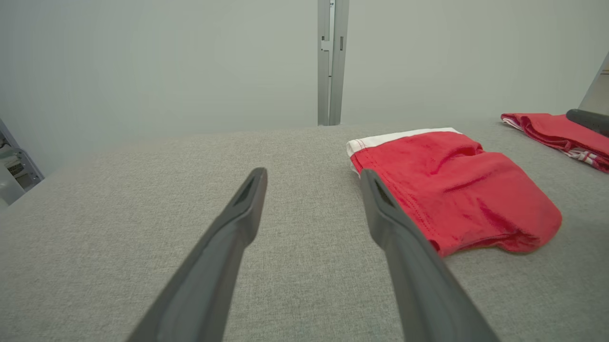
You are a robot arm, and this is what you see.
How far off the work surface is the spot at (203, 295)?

approximately 0.132 m

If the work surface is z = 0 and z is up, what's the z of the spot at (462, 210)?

approximately 0.028 m

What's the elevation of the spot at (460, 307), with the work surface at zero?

approximately 0.128 m

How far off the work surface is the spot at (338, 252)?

approximately 0.000 m

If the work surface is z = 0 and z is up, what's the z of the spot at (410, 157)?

approximately 0.039 m

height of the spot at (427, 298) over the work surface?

approximately 0.125 m

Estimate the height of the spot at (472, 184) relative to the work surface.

approximately 0.033 m

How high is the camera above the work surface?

approximately 0.188 m

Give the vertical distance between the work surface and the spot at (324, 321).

approximately 0.000 m

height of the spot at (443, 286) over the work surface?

approximately 0.127 m

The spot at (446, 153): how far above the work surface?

approximately 0.040 m

